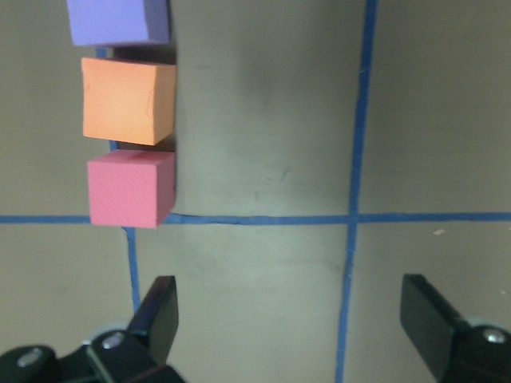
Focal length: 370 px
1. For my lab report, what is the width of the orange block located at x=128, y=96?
7.7 centimetres
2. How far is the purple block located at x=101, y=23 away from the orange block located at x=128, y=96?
5.5 centimetres
